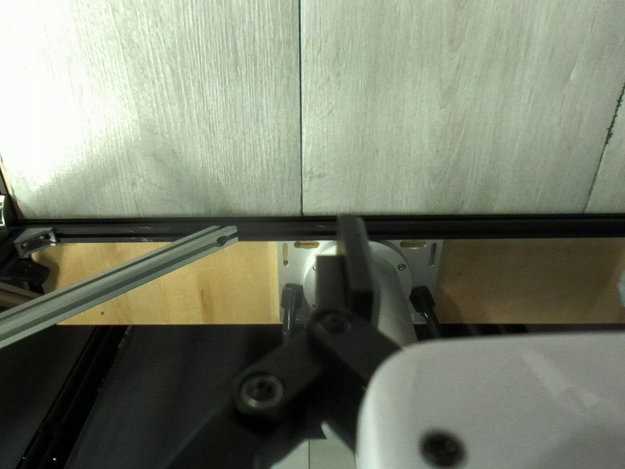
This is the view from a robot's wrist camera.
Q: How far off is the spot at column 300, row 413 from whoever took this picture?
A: 4.1 inches
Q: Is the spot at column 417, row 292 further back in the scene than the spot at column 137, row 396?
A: No
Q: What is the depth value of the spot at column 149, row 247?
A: 20.1 inches
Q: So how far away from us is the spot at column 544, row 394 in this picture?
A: 2.9 inches
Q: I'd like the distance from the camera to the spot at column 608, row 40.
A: 16.6 inches
